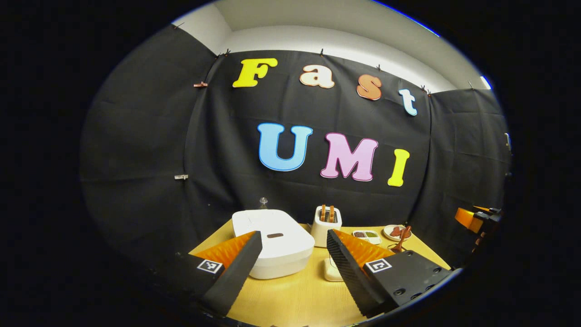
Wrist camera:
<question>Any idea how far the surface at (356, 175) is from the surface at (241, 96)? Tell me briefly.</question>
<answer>The distance from the surface at (356, 175) to the surface at (241, 96) is 93.1 centimeters.</answer>
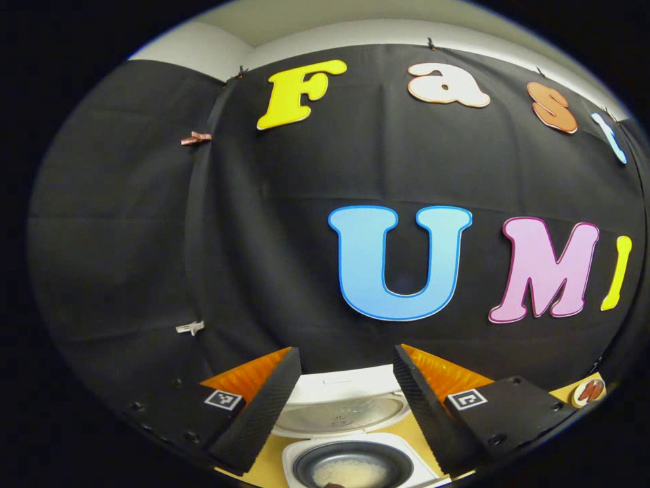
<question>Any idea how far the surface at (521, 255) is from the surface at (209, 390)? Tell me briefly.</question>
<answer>The distance from the surface at (521, 255) to the surface at (209, 390) is 57.3 centimeters.</answer>
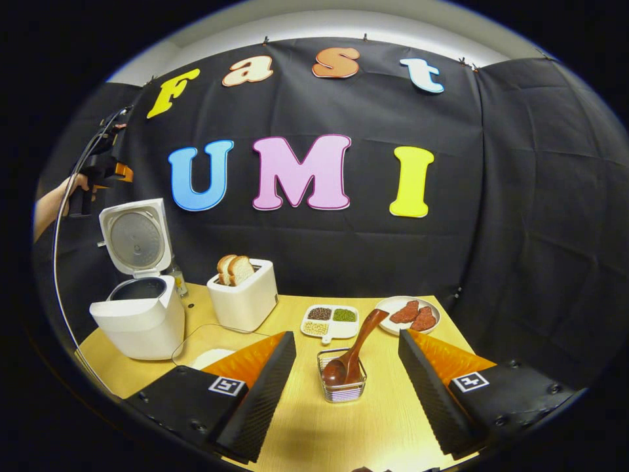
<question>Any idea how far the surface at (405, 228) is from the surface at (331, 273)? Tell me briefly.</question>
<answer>The distance from the surface at (405, 228) to the surface at (331, 273) is 35.5 centimeters.</answer>
